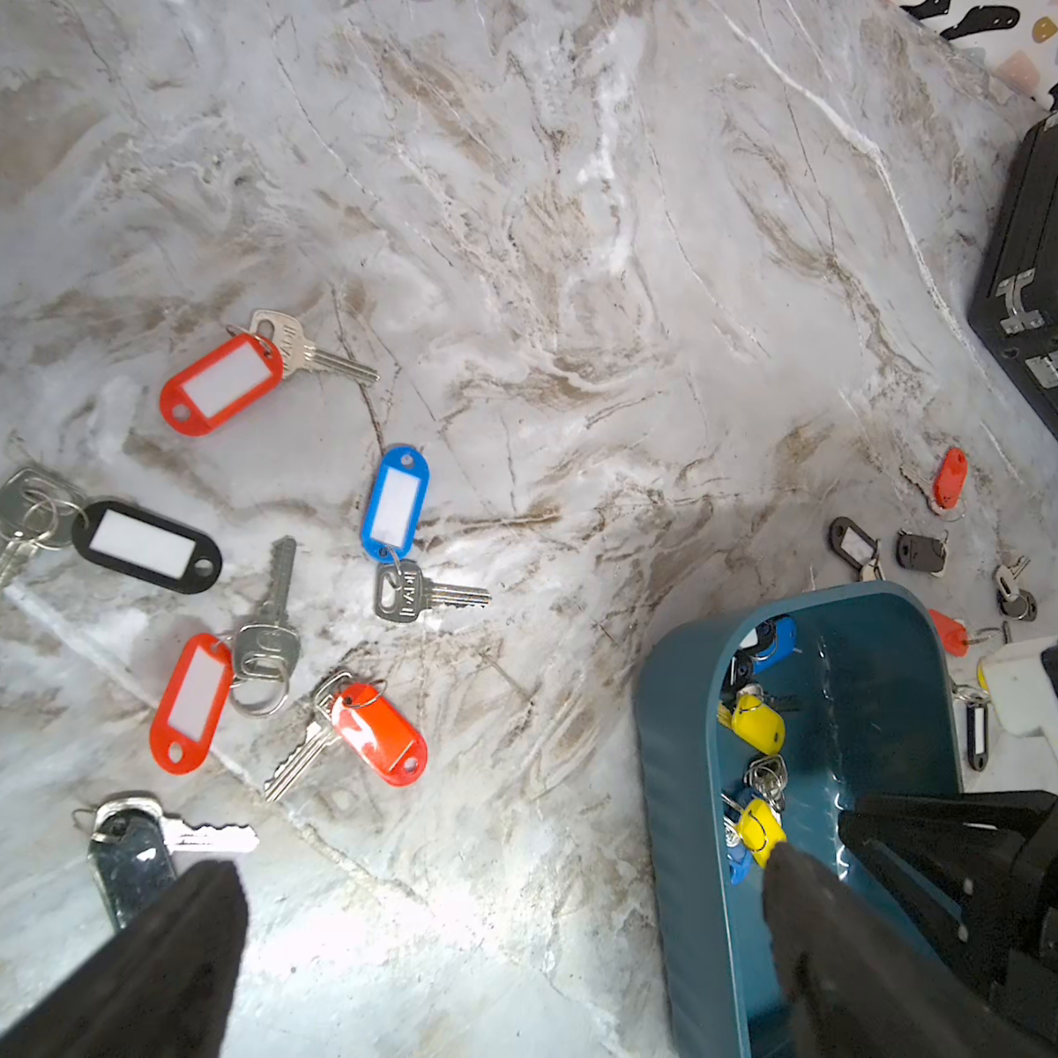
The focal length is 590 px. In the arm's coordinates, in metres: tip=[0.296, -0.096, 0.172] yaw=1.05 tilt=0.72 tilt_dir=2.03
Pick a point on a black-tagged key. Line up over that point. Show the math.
Black-tagged key: at (136, 541)
Spot straight below the gripper: (332, 729)
Error right in the image ≈ -0.070 m
Error up in the image ≈ 0.066 m
Image right, in the arm's axes = (cos(yaw), sin(yaw)) = (cos(1.05), sin(1.05)) = (0.498, 0.867)
Image up, in the arm's axes = (-sin(yaw), cos(yaw)) = (-0.867, 0.498)
Move = error right * image right + error up * image up = -0.070 * (0.498, 0.867) + 0.066 * (-0.867, 0.498) = (-0.092, -0.028) m
Target = tip + move = (0.296, -0.096) + (-0.092, -0.028) = (0.204, -0.124) m
Length of the move = sqrt((-0.092)^2 + (-0.028)^2) = 0.096 m
Lined up before the move (within 0.02 m)? 0.096 >= 0.02, so no
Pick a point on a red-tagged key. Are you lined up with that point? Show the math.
Red-tagged key: at (235, 376)
Spot straight below the gripper: (332, 729)
Error right in the image ≈ -0.040 m
Error up in the image ≈ 0.127 m
Image right, in the arm's axes = (cos(yaw), sin(yaw)) = (cos(1.05), sin(1.05)) = (0.498, 0.867)
Image up, in the arm's axes = (-sin(yaw), cos(yaw)) = (-0.867, 0.498)
Move = error right * image right + error up * image up = -0.040 * (0.498, 0.867) + 0.127 * (-0.867, 0.498) = (-0.130, 0.029) m
Target = tip + move = (0.296, -0.096) + (-0.130, 0.029) = (0.166, -0.067) m
Length of the move = sqrt((-0.130)^2 + 0.029^2) = 0.133 m
Lined up (within 0.02 m)? 0.133 >= 0.02, so no
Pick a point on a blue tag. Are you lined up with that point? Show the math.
Blue tag: at (400, 479)
Spot straight below the gripper: (332, 729)
Error right in the image ≈ 0.025 m
Error up in the image ≈ 0.095 m
Image right, in the arm's axes = (cos(yaw), sin(yaw)) = (cos(1.05), sin(1.05)) = (0.498, 0.867)
Image up, in the arm's axes = (-sin(yaw), cos(yaw)) = (-0.867, 0.498)
Move = error right * image right + error up * image up = 0.025 * (0.498, 0.867) + 0.095 * (-0.867, 0.498) = (-0.070, 0.069) m
Target = tip + move = (0.296, -0.096) + (-0.070, 0.069) = (0.226, -0.027) m
Length of the move = sqrt((-0.070)^2 + 0.069^2) = 0.098 m
Lined up (within 0.02 m)? 0.098 >= 0.02, so no
